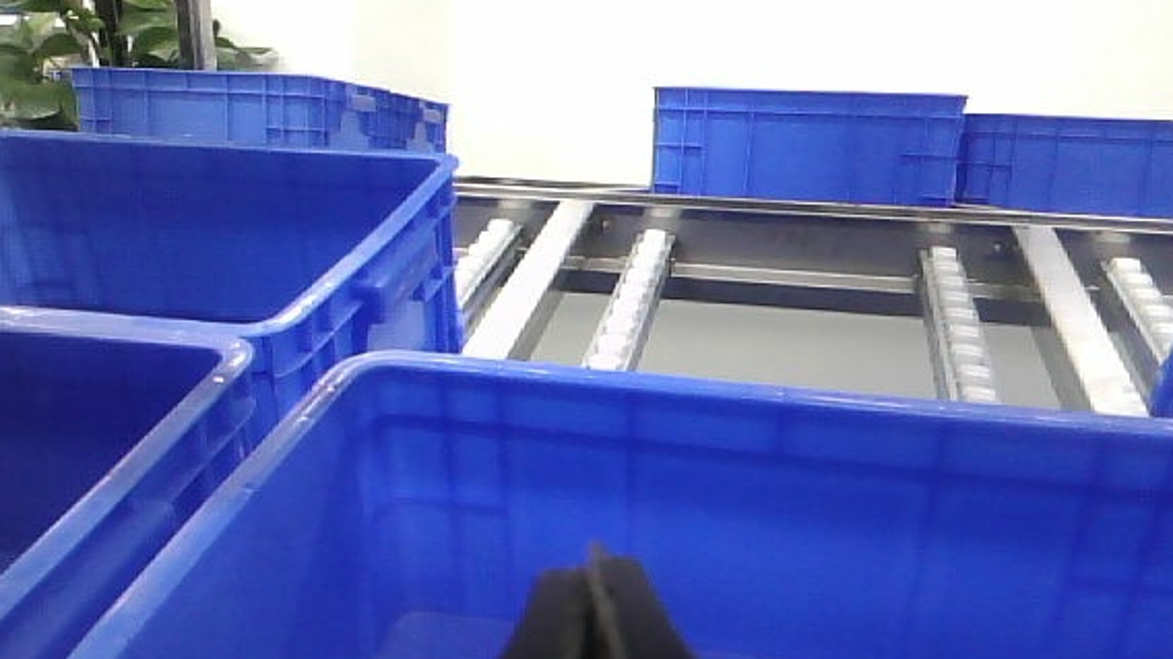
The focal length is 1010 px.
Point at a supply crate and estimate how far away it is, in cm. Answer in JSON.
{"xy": [725, 143], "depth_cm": 146.8}
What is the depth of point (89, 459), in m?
0.568
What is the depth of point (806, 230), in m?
1.107
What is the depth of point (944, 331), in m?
0.910
